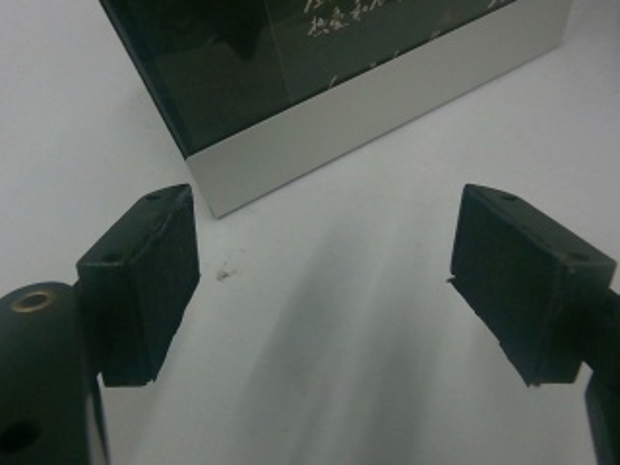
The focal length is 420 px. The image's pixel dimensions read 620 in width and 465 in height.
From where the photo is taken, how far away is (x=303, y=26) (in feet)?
0.391

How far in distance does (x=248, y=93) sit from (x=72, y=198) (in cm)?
9.0

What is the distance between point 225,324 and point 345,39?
96mm

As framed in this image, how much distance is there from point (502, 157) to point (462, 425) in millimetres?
94

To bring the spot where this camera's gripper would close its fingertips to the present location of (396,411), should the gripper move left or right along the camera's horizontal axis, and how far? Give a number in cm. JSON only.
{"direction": "right", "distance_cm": 2.1}

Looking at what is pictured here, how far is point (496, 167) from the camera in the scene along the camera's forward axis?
15.2 centimetres

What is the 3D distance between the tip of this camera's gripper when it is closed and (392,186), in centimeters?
5.4

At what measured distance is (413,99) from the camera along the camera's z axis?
0.525ft

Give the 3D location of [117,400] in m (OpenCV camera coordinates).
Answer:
(-0.058, 0.050, 0.124)

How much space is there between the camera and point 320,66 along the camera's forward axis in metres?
0.131

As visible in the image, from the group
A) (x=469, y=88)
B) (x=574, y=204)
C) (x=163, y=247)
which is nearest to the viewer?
(x=163, y=247)

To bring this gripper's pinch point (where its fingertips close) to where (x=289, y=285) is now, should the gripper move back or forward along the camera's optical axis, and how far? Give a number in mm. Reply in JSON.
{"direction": "forward", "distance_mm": 30}

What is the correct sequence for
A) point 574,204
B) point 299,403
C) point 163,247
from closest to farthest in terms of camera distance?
1. point 163,247
2. point 299,403
3. point 574,204

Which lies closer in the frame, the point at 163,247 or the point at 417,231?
the point at 163,247

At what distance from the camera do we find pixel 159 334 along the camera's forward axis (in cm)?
7.7

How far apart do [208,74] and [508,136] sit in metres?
0.112

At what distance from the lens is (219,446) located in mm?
116

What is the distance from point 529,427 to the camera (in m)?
0.112

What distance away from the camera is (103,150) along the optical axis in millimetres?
175

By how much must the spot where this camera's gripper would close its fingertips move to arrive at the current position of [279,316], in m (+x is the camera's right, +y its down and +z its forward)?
(-0.012, 0.031, 0.025)

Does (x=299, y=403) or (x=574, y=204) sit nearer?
(x=299, y=403)

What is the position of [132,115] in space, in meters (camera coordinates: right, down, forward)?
(-0.079, -0.052, 0.184)

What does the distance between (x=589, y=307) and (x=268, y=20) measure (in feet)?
0.328

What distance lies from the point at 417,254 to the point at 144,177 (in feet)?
0.356

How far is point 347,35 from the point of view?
0.422ft

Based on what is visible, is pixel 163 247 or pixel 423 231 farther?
pixel 423 231

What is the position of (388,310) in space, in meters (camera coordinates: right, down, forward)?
(0.024, 0.024, 0.130)
